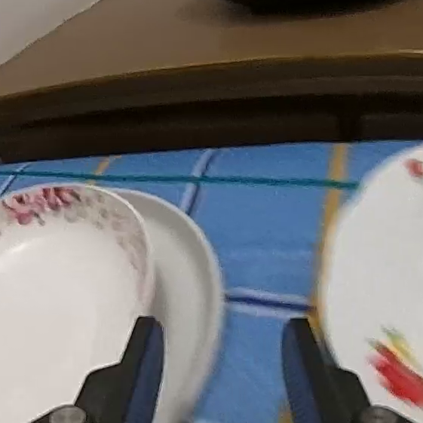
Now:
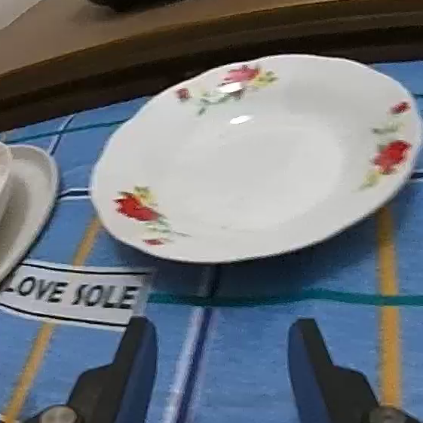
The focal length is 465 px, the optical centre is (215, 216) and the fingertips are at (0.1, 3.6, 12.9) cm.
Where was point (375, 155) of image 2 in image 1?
out of view
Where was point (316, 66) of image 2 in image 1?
out of view
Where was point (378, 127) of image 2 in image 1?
out of view
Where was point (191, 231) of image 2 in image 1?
out of view
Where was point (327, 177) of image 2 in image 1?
out of view
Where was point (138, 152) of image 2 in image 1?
[376, 261]
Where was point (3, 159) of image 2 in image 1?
[126, 223]
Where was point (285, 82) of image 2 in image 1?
out of view
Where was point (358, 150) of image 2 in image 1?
out of view
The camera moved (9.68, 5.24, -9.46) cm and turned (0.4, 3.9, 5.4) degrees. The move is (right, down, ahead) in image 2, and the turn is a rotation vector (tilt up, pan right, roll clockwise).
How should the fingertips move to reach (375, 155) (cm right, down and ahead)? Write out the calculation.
In image 1: out of view, so can't triangulate
Depth by eye ~ 21.9 cm
Right of the camera ~ 7.9 cm
Down from the camera ~ -3.0 cm
From the fingertips = (right, down, depth) - fingertips = (7.9, -3.0, 21.9) - (0.1, 3.6, 12.9) = (7.8, -6.6, 9.0) cm
Would the fingertips close on that exact spot? no
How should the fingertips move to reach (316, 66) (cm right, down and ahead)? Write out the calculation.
In image 1: out of view, so can't triangulate
Depth by eye ~ 28.0 cm
Right of the camera ~ 6.4 cm
Down from the camera ~ -9.5 cm
From the fingertips = (right, down, depth) - fingertips = (6.4, -9.5, 28.0) - (0.1, 3.6, 12.9) = (6.3, -13.1, 15.1) cm
Would the fingertips close on that exact spot? no
